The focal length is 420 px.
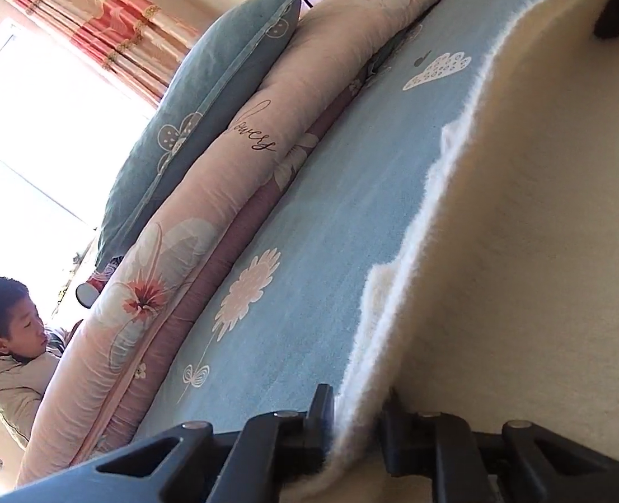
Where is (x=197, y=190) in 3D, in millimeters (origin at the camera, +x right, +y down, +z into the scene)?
(-187, -103, 679)

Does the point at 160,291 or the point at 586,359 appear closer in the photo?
the point at 586,359

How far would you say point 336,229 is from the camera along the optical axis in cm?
43.4

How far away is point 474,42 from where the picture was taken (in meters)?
0.449

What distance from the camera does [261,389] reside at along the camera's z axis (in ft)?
1.156

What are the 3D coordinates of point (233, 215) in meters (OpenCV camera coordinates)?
(-0.130, -0.062, 0.704)

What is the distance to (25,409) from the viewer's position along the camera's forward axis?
86.7 centimetres

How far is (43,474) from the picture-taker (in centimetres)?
62.3

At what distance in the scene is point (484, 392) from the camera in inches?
5.70

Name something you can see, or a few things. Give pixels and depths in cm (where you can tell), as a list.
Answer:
- teal pillow [198,115]: 76.1 cm
- bed [300,209]
- pink quilt [221,181]: 67.8 cm
- seated person [13,367]: 90.9 cm

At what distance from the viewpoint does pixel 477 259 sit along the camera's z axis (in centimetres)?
18.4

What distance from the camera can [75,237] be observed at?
2104mm

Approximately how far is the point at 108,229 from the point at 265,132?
14.88 inches

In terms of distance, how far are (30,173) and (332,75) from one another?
6.739ft

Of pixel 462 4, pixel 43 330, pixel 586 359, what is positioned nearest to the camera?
pixel 586 359

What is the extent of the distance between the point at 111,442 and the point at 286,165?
0.619 meters

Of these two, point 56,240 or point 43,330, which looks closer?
point 43,330

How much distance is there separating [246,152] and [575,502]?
2.237 ft
